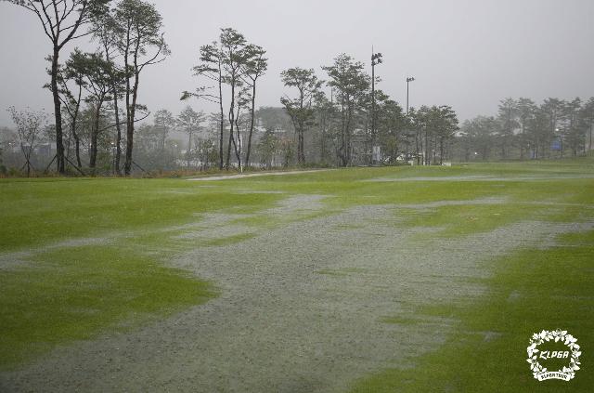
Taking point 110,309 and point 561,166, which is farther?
point 561,166

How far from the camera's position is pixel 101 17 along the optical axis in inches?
1563

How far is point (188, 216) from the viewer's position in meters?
13.1

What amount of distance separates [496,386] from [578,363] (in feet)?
3.27

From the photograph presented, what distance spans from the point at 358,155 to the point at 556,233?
227ft

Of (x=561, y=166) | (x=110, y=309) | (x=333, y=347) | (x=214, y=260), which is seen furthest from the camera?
(x=561, y=166)

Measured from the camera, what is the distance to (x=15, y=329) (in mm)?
5500

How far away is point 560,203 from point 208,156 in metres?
36.8

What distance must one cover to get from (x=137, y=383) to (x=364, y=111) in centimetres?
7159

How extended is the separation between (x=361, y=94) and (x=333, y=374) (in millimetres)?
68332

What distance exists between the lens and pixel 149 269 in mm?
8000

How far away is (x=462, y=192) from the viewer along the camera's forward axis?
18.8 metres

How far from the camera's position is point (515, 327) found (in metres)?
5.53

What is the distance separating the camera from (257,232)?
37.0 ft

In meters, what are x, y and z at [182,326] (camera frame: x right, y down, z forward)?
(-1.31, 1.48, 5.71)

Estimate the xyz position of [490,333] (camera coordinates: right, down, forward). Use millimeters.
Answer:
(2102, 1482, 5430)

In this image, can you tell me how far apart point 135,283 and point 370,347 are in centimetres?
374

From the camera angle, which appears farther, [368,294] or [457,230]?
[457,230]

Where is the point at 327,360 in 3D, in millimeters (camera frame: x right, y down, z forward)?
(294, 1592, 4871)

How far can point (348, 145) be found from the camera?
66062 mm

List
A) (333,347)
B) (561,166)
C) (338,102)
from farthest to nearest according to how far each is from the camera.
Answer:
(338,102)
(561,166)
(333,347)

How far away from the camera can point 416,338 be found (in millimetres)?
5340

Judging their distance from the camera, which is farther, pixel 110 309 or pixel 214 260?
pixel 214 260
